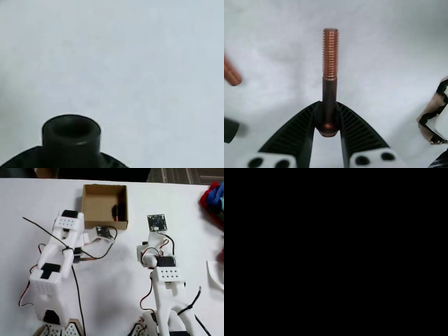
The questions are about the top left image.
- what's the real distance the spot at pixel (190, 67) to the spot at pixel (134, 110)
Report lengths in cm.
- 4.3 cm.
- Give me the range from the camera to the spot at pixel (134, 110). Report lengths in cm.
- 20.9 cm.
- In this picture, how far from the camera is the spot at pixel (24, 104)? Report lengths in cm.
- 20.3 cm.
- What's the depth of the spot at pixel (190, 67) in this frame? Report lengths in cm.
- 22.0 cm.
- Say how far the spot at pixel (219, 39) is from the spot at pixel (124, 82). Report lengths in cm.
- 6.5 cm.
- Camera distance of the spot at pixel (88, 103)? Report lengths in cm.
- 20.8 cm.
- Distance of the spot at pixel (219, 39) from camera < 40 cm? Return a boolean.
- True
